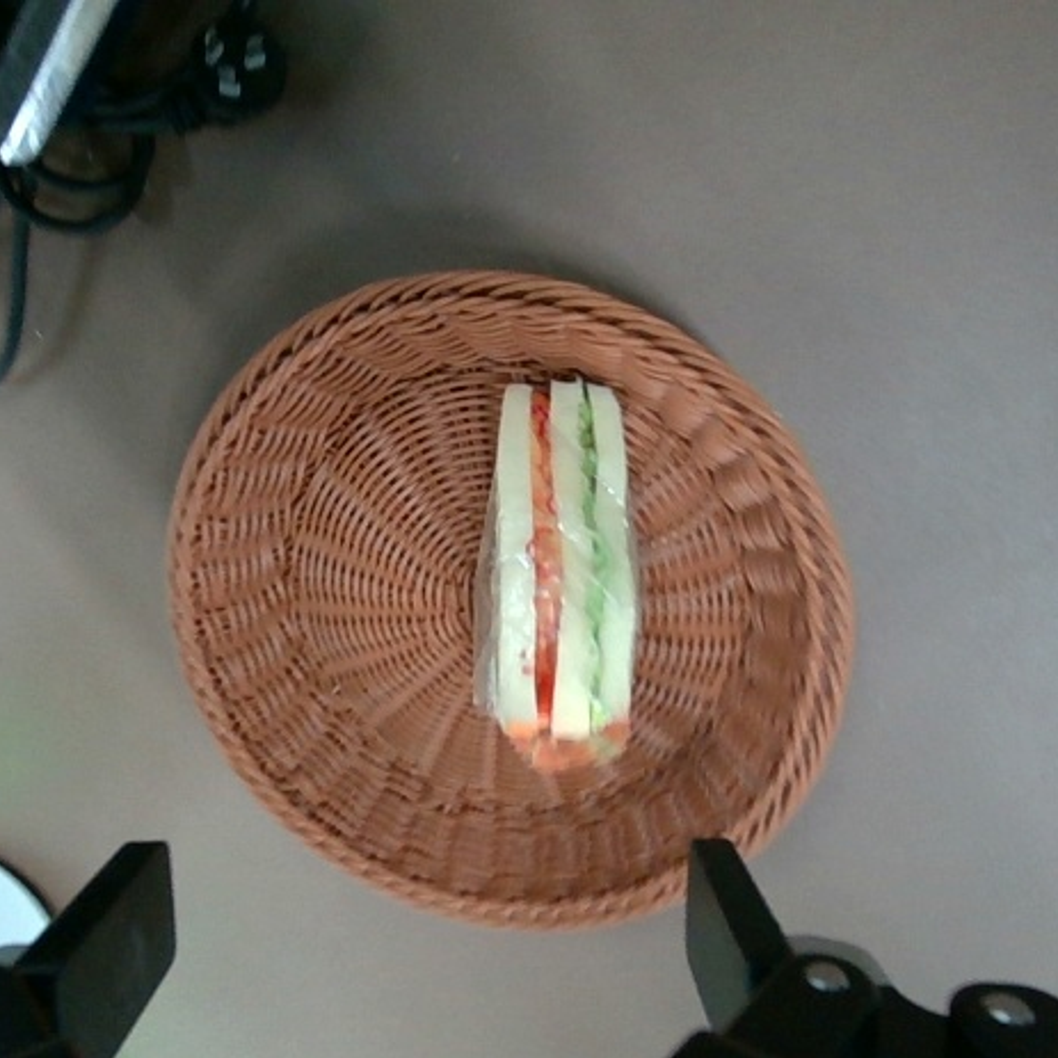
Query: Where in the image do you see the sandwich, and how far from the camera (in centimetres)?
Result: 560,563, 31.4 cm
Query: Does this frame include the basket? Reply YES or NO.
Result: YES.
